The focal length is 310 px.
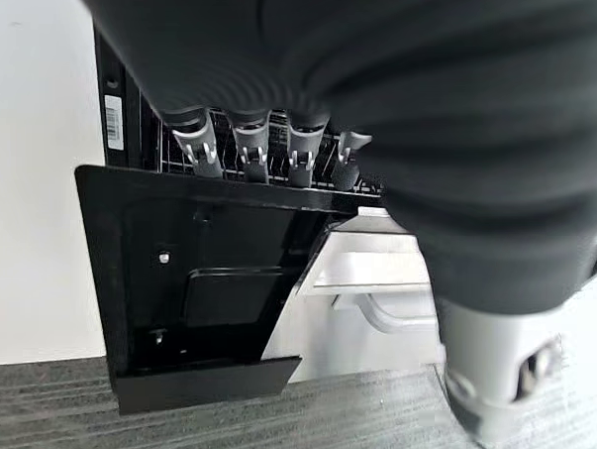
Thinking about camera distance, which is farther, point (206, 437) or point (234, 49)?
point (206, 437)

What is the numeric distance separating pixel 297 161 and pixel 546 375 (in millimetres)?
130

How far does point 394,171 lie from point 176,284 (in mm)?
169

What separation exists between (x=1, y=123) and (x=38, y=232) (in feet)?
0.555

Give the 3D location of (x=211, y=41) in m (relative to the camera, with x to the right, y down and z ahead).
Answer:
(-0.018, -0.038, 0.066)

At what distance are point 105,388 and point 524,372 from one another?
0.680 m

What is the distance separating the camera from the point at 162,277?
0.616ft

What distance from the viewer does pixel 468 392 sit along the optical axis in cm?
10.0

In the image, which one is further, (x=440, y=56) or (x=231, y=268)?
(x=231, y=268)

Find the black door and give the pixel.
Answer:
(203,290)

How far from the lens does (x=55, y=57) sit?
302 millimetres

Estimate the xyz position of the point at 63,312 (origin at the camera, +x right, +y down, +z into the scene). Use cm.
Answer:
(-44.4, 16.7, 58.0)

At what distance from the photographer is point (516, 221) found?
0.203 ft

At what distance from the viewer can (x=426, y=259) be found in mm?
81

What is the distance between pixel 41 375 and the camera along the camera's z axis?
0.538 meters

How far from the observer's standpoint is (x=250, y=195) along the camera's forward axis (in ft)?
0.530

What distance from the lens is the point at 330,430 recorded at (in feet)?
2.144

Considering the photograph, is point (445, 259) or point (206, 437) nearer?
point (445, 259)
